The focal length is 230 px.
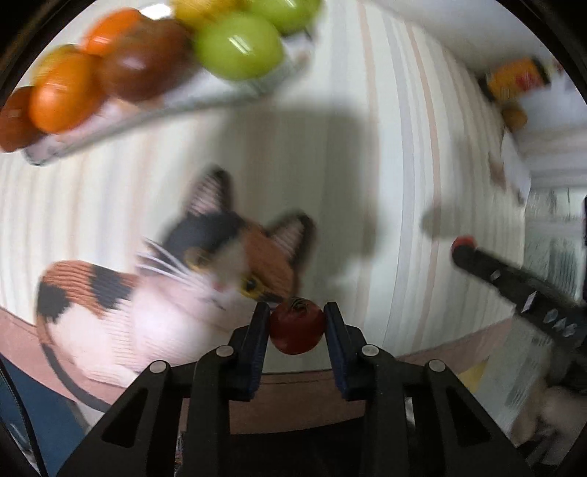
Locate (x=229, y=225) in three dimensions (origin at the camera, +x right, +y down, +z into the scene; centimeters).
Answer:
(-4.4, -1.6, 14.7)

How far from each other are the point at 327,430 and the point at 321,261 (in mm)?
184

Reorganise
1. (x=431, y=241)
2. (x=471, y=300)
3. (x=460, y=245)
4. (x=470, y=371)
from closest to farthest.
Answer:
(x=460, y=245)
(x=431, y=241)
(x=471, y=300)
(x=470, y=371)

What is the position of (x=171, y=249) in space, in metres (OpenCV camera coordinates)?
(-0.085, 0.000, 0.137)

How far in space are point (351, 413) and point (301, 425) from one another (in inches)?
2.19

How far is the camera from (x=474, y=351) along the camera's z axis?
25.2cm

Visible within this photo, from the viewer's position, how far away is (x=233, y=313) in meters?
0.15

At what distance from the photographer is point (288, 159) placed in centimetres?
15.3

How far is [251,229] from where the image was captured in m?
0.15

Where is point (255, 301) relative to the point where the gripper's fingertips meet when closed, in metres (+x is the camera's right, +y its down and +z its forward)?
(-0.027, 0.002, 0.024)

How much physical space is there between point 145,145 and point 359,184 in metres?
0.17

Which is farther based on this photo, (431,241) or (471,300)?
(471,300)

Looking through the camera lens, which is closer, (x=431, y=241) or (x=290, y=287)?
(x=290, y=287)

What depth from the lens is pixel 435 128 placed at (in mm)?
191

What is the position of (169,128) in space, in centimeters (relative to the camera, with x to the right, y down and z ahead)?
(-9.1, -8.8, 12.8)

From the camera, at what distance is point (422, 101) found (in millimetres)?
184

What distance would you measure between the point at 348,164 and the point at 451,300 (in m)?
0.20

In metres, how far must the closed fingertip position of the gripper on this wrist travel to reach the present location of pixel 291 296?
0.03

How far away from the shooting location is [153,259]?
0.13m

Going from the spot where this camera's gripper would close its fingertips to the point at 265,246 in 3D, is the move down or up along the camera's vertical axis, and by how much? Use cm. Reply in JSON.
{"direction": "up", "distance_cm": 3.7}

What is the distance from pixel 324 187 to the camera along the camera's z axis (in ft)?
0.53

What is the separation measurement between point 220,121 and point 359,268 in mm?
155

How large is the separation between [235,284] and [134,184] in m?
0.10

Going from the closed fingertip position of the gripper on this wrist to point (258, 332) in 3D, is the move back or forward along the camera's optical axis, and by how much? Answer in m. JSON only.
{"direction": "back", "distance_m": 0.035}

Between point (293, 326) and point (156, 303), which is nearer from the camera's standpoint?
point (293, 326)

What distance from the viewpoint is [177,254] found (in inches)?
5.46

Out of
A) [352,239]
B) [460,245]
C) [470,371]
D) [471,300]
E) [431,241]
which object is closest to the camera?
[460,245]
